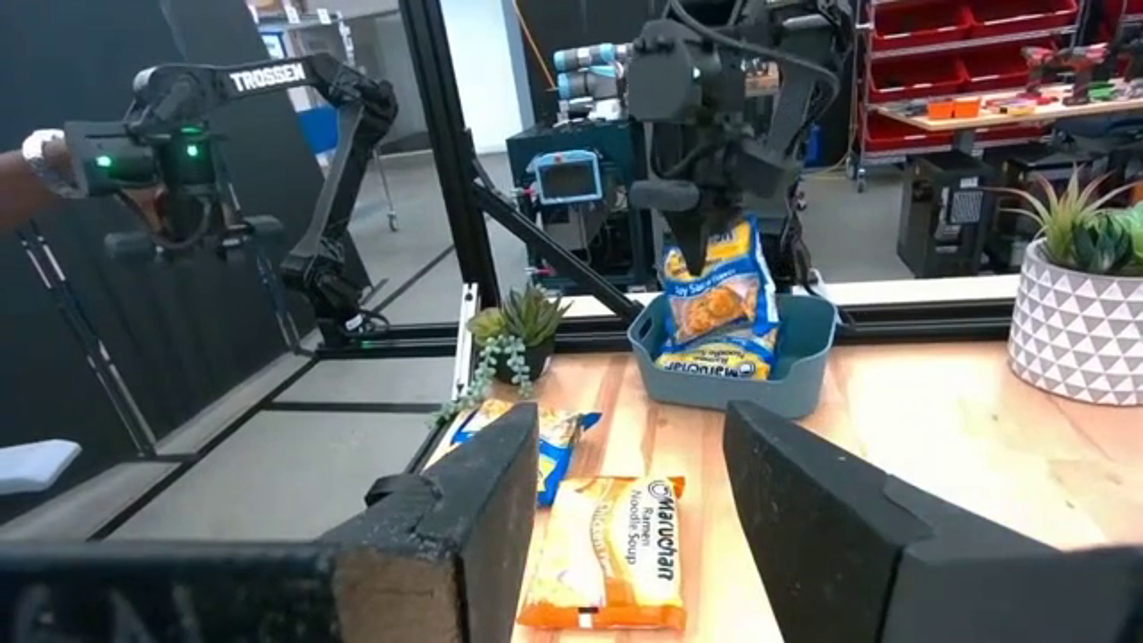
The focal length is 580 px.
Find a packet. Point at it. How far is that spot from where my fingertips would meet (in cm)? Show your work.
Where the fingertips would meet: pixel (630, 424), depth ~ 10.9 cm
Packet: pixel (604, 586), depth ~ 39.2 cm
Ahead = object depth - fingertip depth = 39.2 - 10.9 = 28.3 cm
Right of the fingertips ~ 1.0 cm
Down from the fingertips ~ 15.9 cm
Straight-line distance = sqrt(ahead**2 + right**2 + down**2) = sqrt(28.3**2 + 1.0**2 + 15.9**2) = 32.5 cm
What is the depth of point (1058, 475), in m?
0.453
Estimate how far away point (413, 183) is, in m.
5.115
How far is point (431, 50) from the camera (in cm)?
62.5
